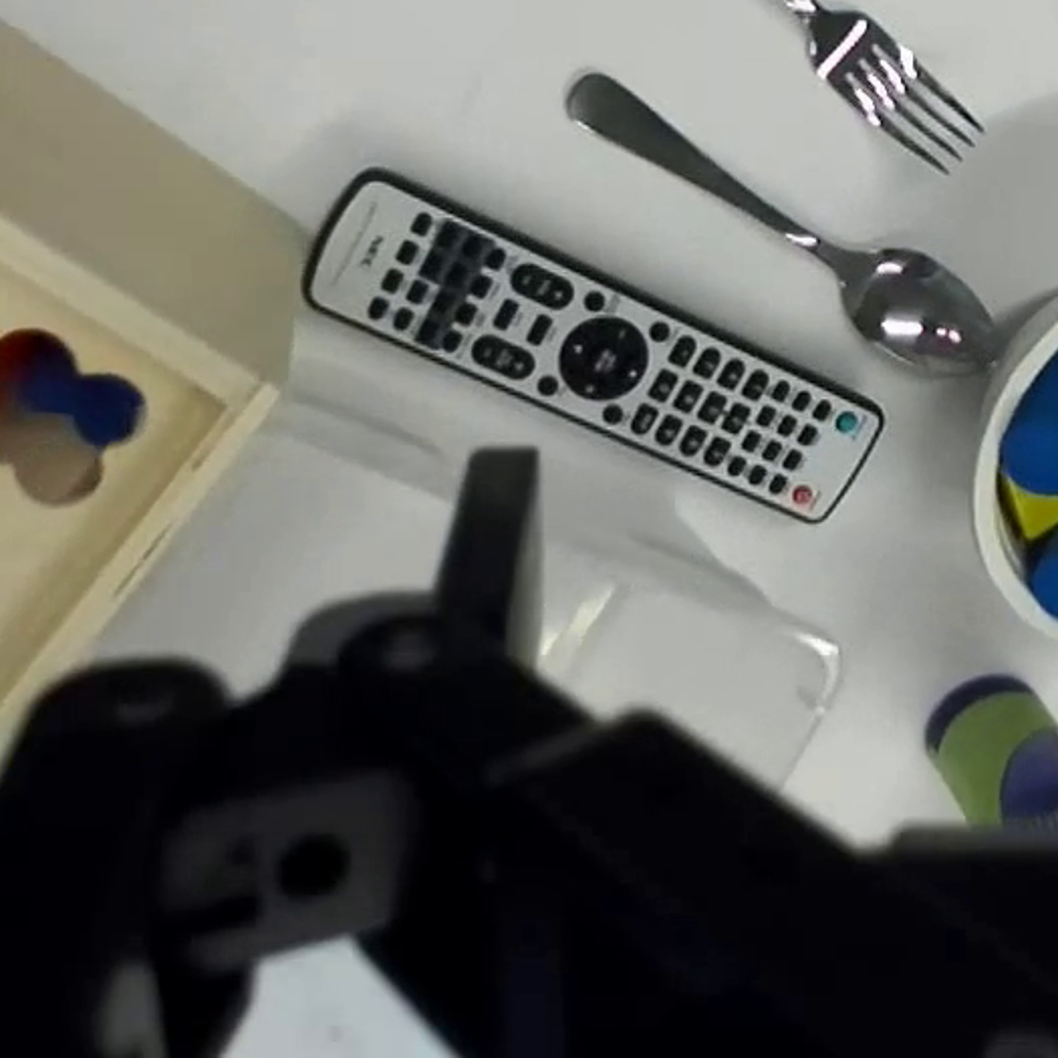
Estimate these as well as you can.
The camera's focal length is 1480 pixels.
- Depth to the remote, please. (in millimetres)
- 466 mm
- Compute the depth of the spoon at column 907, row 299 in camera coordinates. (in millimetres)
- 512 mm
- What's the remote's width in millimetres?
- 49 mm
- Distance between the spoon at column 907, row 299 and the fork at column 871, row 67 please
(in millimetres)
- 81 mm
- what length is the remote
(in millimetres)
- 204 mm
